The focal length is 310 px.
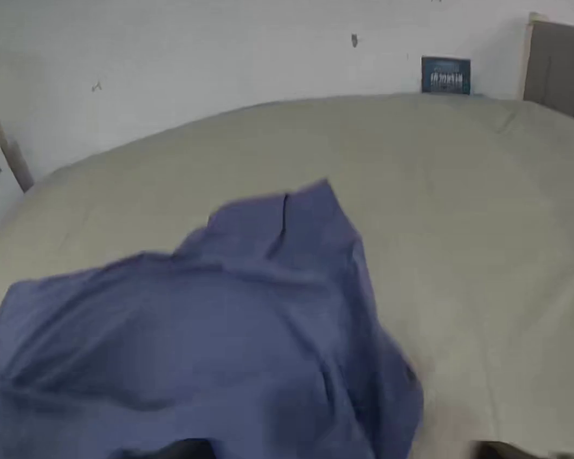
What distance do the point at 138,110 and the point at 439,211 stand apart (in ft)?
3.851

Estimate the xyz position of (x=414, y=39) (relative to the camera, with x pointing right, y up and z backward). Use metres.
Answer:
(0.378, 0.665, -0.875)

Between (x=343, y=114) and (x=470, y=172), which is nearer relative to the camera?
(x=470, y=172)

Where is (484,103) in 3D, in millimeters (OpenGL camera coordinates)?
(535, 399, -733)

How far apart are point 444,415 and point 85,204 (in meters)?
0.798

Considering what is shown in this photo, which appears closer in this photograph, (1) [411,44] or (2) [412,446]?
(2) [412,446]

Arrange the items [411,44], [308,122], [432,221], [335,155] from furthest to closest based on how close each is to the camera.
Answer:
1. [411,44]
2. [308,122]
3. [335,155]
4. [432,221]

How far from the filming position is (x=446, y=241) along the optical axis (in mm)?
312

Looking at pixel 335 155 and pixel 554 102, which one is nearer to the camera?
pixel 335 155

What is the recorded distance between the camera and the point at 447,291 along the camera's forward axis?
0.856 feet

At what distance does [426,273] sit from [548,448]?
0.657ft

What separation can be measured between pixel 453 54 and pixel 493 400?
1099 millimetres

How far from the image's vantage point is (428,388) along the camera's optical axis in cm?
19.5

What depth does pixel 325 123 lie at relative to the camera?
0.695 metres

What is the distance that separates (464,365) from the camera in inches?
7.89

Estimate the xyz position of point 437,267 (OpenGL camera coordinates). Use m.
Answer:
(0.152, -0.035, -0.285)

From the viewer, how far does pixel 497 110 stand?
672 millimetres

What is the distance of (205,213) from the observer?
0.455 m

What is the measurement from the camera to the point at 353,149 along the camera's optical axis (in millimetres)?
535

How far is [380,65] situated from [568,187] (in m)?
0.779

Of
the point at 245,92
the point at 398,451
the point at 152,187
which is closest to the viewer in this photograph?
the point at 398,451

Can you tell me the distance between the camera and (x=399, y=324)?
0.245 meters

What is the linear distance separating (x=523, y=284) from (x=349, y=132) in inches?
18.34
